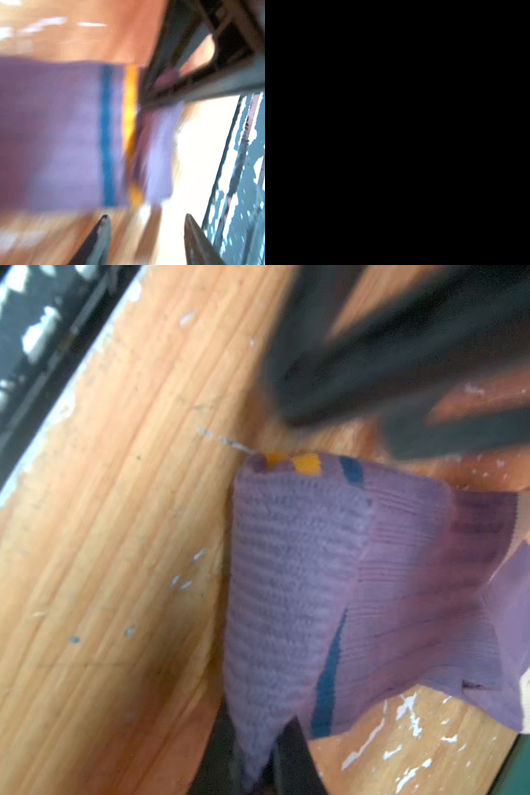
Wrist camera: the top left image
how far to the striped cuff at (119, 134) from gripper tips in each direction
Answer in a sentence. The gripper-frame move from the fingertips to the striped cuff at (119, 134) is 0.018 m left, 0.035 m up and 0.044 m forward.
